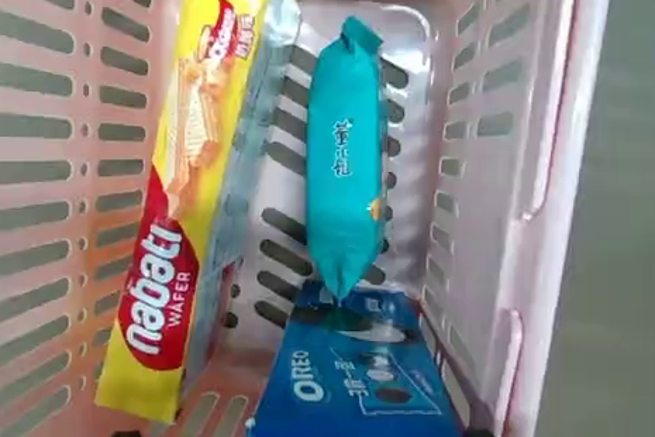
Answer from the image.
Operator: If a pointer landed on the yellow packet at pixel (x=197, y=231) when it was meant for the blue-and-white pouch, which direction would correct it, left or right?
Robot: right
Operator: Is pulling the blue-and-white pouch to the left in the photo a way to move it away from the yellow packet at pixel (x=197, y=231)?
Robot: no
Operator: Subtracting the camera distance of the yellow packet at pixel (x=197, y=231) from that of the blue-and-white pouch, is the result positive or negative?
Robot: negative
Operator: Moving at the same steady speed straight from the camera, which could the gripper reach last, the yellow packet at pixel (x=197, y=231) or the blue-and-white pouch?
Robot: the yellow packet
